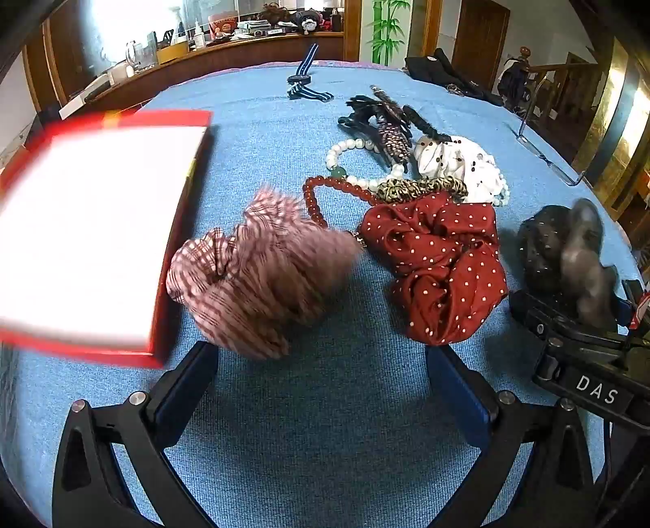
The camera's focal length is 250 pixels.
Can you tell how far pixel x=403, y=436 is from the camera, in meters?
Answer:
Depth: 0.091 m.
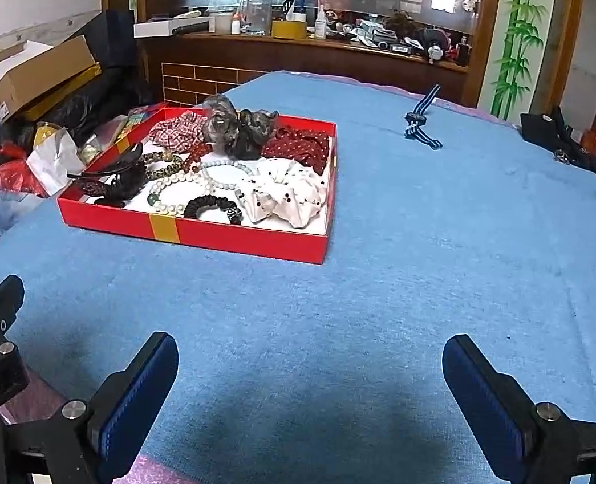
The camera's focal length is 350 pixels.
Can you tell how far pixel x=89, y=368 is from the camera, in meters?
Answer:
Depth: 0.194 m.
